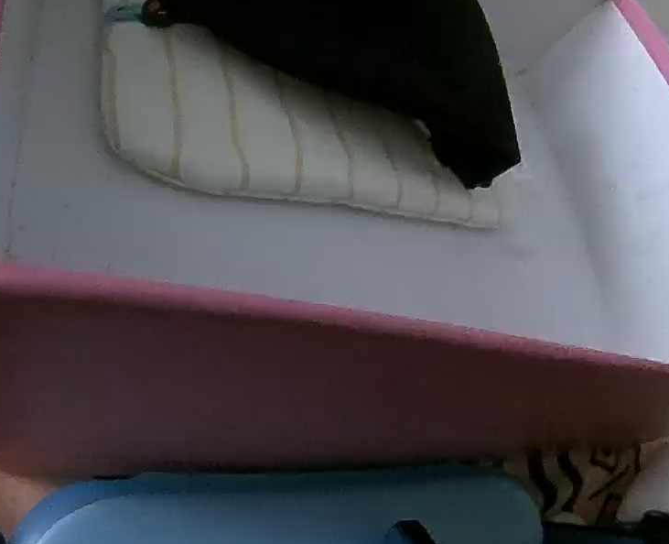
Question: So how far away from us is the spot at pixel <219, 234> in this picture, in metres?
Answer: 0.164m

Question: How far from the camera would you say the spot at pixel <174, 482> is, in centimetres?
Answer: 10.7cm

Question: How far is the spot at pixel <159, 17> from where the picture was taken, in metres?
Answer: 0.172m

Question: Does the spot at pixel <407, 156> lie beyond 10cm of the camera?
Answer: yes

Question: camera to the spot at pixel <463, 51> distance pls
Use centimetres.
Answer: 20.5cm

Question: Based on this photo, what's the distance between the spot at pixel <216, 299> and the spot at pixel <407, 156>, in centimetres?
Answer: 17.6cm

